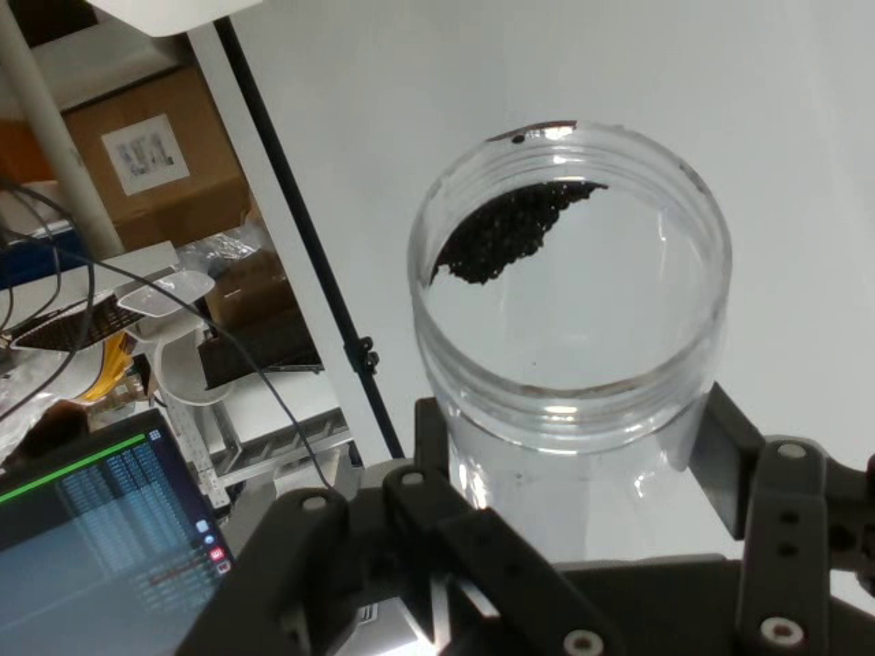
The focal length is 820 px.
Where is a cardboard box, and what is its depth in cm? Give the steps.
Pixel: (153, 144)
Edges: (130, 89), (192, 239)
Size in the image = √((192 − 130)² + (239 − 89)²) = 162 px
Actual size ≈ 23.7 cm
Depth = focal length × actual size ÷ size in the image = 820 × 23.7 ÷ 162 = 120.0 cm
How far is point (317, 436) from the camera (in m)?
2.03
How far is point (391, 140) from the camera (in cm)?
105.9
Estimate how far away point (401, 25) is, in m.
1.01
